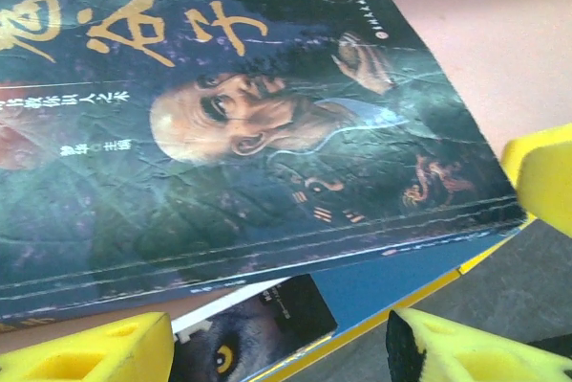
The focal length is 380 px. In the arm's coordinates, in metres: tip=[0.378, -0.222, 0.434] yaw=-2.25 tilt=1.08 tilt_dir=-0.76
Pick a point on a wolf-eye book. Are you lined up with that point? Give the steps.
Wolf-eye book: at (234, 351)
Going straight down, the gripper lands at: (275, 334)
Gap right in the image ≈ -0.006 m
Gap up in the image ≈ 0.047 m (measured parallel to the ground, though from here the point appears below the landing spot)
Image right, in the arm's axes = (cos(yaw), sin(yaw)) = (cos(-2.25), sin(-2.25)) = (-0.628, -0.778)
Image up, in the arm's axes = (-sin(yaw), cos(yaw)) = (0.778, -0.628)
Move = gap right × image right + gap up × image up = -0.006 × (-0.628, -0.778) + 0.047 × (0.778, -0.628) = (0.040, -0.025) m
New position = tip + move = (0.378, -0.222) + (0.040, -0.025) = (0.418, -0.247) m
Length of the move = √(0.040² + (-0.025)²) = 0.047 m
Lined up (within 0.02 m)? 0.047 ≥ 0.02, so no
